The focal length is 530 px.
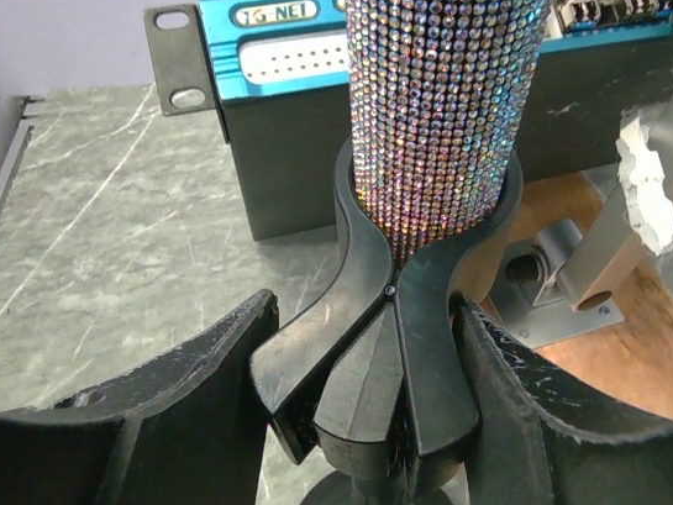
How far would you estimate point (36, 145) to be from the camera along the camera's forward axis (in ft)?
1.911

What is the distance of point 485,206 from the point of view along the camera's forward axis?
12.4cm

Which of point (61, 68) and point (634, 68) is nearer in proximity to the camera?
point (634, 68)

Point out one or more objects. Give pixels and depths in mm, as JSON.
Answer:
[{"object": "stand", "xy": [380, 357], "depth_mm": 115}]

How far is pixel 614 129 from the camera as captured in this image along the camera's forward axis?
0.379 meters

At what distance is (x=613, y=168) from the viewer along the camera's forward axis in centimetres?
54.9

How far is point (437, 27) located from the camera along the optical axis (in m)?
0.085

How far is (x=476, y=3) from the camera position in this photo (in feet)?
0.266

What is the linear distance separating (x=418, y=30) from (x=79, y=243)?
0.478 metres

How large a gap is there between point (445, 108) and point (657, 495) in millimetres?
72

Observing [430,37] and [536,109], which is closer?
[430,37]

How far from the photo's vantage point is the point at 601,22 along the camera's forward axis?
0.222 metres

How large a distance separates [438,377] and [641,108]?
0.241 metres

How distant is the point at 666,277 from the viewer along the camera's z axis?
1.495 ft

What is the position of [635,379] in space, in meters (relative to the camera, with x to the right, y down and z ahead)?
(0.227, 0.097, 0.385)

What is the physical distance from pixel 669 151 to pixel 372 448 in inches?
9.14

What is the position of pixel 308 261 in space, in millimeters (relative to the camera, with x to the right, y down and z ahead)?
(-24, 7, 479)

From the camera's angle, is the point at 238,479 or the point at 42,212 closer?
the point at 238,479
